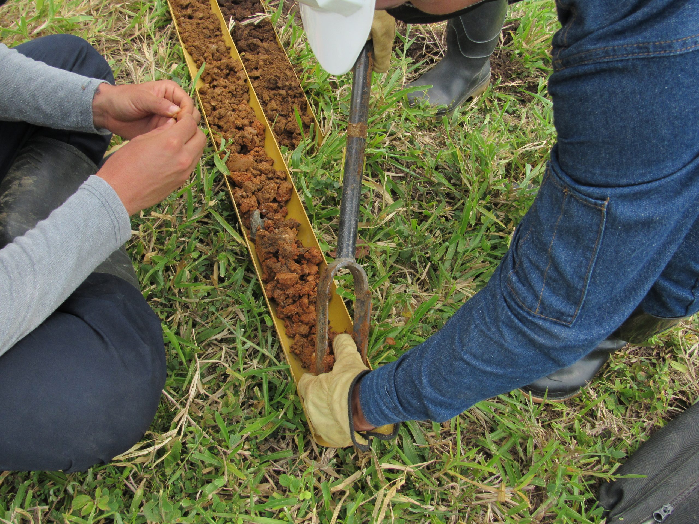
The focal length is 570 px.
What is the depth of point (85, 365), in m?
0.646
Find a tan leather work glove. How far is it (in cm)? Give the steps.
Position in the image: (337, 399)
Edges: (335, 337), (344, 446)
Size in the image = sqrt((344 - 335)^2 + (446 - 337)^2) = 109 px
True size ≈ 14.0 cm
Depth = focal length * true size / size in the image = 570 * 14.0 / 109 = 73.2 cm
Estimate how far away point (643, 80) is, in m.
0.491
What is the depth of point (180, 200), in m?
0.898
